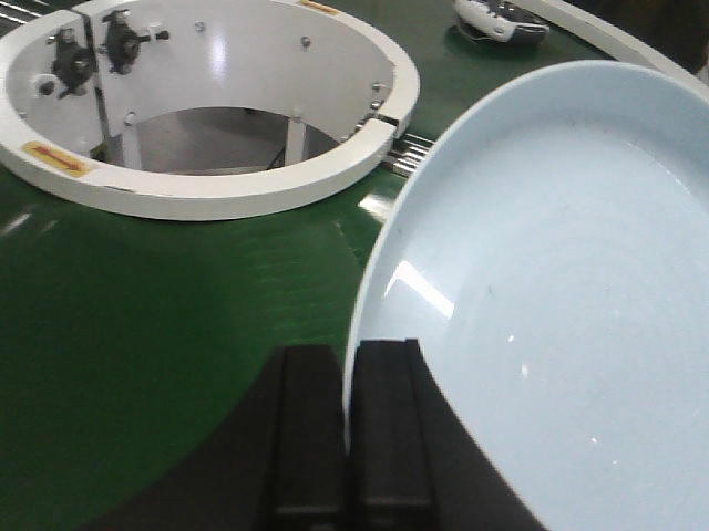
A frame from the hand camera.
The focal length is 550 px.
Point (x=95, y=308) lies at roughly 50.0 centimeters from the camera.
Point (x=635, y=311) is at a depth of 17.0 centimeters.
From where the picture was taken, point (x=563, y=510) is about 15.1 centimeters away.
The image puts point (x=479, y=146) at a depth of 15.6 centimeters.
